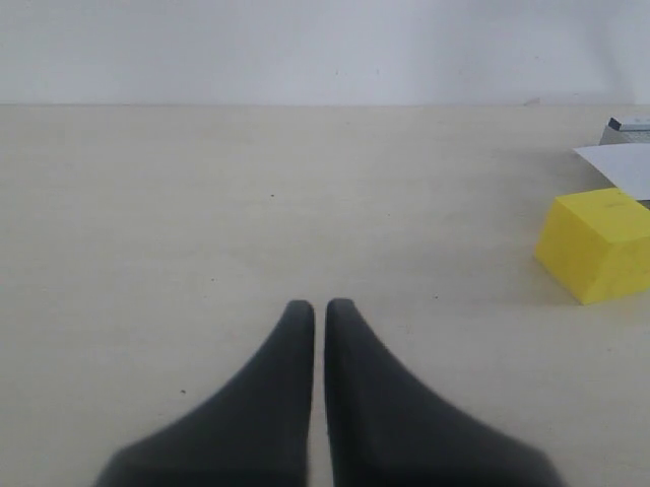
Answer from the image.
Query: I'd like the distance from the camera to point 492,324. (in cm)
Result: About 36.5 cm from the camera.
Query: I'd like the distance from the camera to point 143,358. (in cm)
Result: About 33.1 cm from the camera.
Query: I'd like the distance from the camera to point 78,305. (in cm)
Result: About 36.6 cm from the camera.
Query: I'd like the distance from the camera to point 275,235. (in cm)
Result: About 44.2 cm from the camera.
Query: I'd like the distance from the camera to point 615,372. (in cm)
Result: About 33.4 cm from the camera.
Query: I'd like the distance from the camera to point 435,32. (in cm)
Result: About 63.1 cm from the camera.
